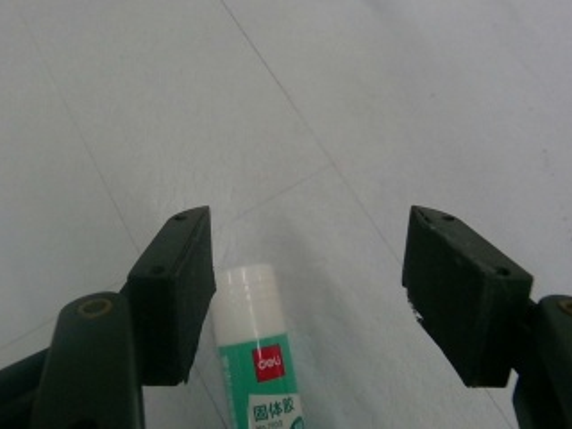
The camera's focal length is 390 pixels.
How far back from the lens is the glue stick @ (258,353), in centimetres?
12.9 centimetres
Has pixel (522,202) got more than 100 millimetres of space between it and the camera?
yes
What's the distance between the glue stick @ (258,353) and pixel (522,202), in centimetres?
13.2 centimetres
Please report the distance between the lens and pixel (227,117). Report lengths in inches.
7.0 inches
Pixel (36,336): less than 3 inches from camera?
no
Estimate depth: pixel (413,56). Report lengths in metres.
0.190 metres
